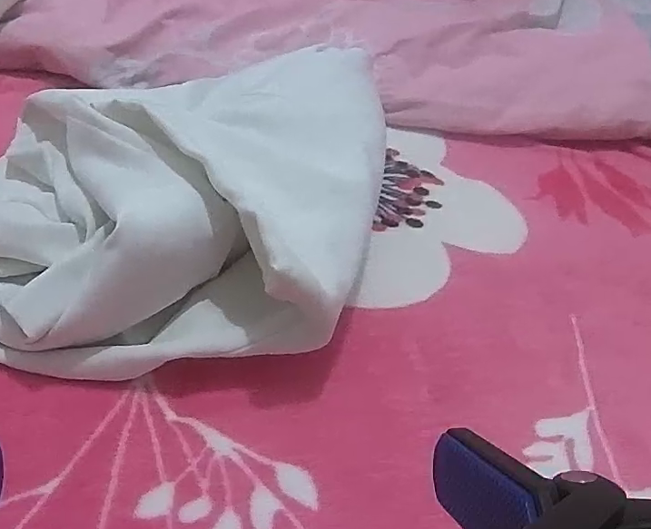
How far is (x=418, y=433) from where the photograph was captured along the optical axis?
273 millimetres

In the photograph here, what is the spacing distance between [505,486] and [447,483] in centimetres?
2.5

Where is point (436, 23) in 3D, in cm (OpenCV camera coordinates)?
(9.9, -20.4, 54.7)

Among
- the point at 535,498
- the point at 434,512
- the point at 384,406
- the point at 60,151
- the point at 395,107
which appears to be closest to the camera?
the point at 535,498

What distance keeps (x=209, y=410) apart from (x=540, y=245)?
240mm

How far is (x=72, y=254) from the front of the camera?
0.864 feet

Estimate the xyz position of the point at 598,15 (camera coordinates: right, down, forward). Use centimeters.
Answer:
(27.9, -24.3, 60.4)

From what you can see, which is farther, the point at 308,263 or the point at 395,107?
the point at 395,107

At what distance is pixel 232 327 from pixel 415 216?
0.573ft

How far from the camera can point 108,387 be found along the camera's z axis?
0.269 metres

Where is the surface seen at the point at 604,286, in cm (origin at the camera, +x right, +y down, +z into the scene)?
(16.8, 1.2, 38.3)

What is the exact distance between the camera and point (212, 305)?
287mm

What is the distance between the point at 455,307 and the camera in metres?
0.346

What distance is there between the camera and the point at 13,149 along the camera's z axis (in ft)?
1.139

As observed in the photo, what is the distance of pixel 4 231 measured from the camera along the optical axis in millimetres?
291

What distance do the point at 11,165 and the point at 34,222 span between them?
7.7 centimetres

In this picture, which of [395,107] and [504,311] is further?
[395,107]

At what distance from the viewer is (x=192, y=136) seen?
0.936ft

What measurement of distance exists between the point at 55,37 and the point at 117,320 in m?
0.330

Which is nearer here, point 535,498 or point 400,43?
point 535,498

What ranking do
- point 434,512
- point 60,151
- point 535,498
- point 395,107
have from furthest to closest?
1. point 395,107
2. point 60,151
3. point 434,512
4. point 535,498

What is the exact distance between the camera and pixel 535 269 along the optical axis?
38.6 cm

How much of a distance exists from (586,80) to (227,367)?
1.399 ft
